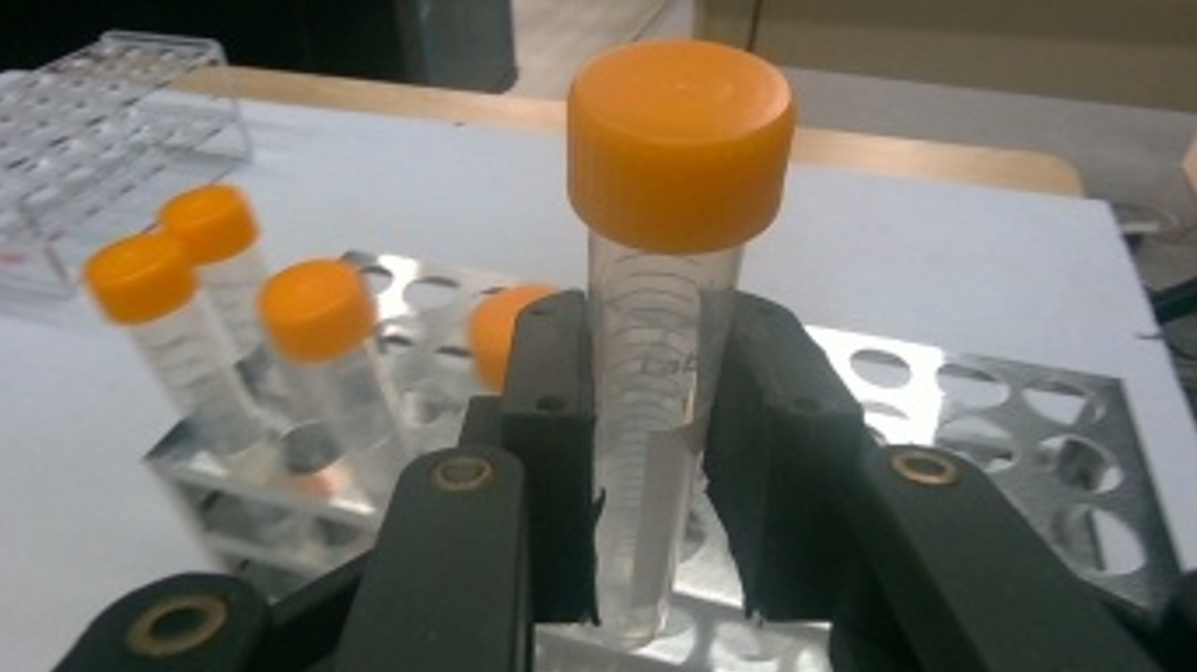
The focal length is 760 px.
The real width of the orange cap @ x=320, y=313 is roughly 1.9 centimeters.
